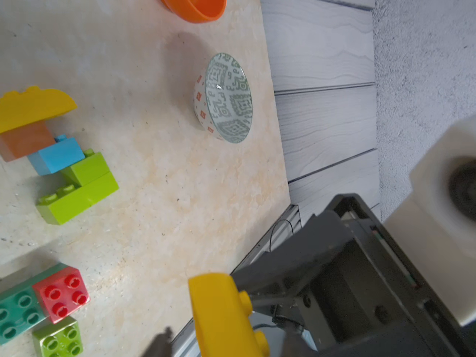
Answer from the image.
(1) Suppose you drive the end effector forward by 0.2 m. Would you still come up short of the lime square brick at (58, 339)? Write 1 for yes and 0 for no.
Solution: 0
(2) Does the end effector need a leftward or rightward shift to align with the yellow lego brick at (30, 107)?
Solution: left
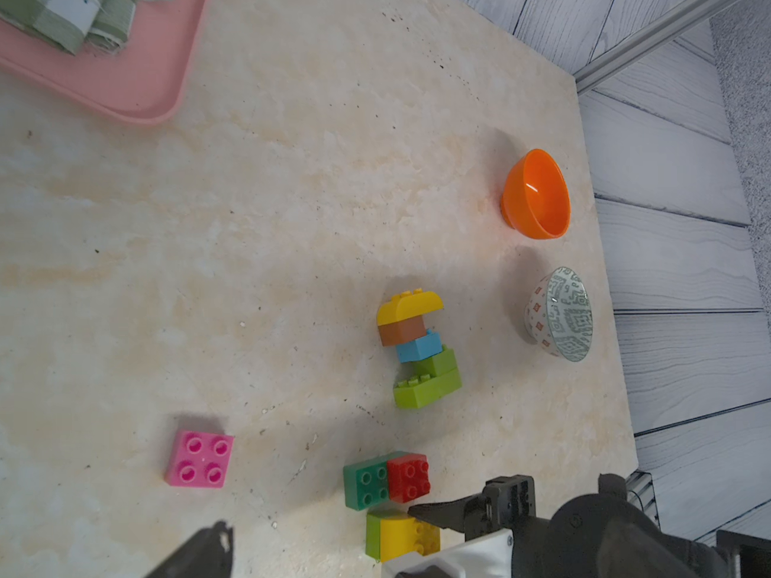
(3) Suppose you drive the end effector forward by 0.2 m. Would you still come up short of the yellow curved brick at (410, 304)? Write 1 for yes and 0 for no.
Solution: 1
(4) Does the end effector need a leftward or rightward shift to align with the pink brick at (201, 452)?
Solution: left
